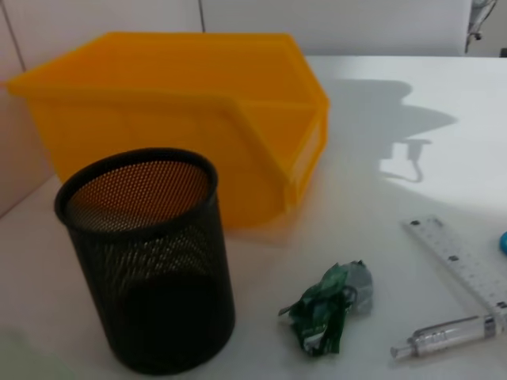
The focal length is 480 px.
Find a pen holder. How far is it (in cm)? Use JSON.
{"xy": [146, 262], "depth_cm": 23.0}
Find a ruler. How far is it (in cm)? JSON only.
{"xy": [459, 256], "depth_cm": 33.1}
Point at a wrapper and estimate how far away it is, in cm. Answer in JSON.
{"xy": [325, 309], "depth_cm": 27.9}
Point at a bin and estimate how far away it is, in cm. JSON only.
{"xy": [183, 111], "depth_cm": 32.5}
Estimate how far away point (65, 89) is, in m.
0.344
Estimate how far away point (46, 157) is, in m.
0.473
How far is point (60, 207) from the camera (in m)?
0.239
